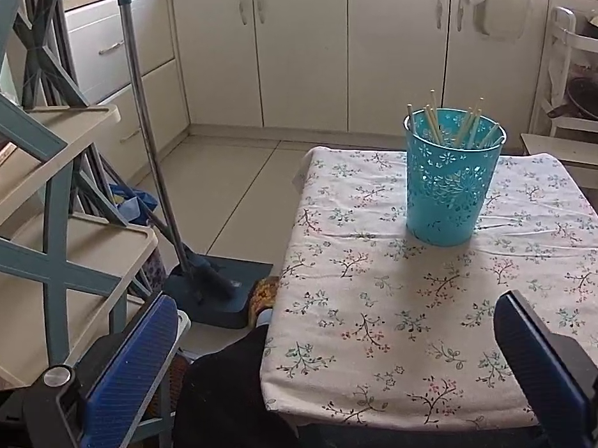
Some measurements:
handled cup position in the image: can't see any handled cup
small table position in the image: (437, 324)
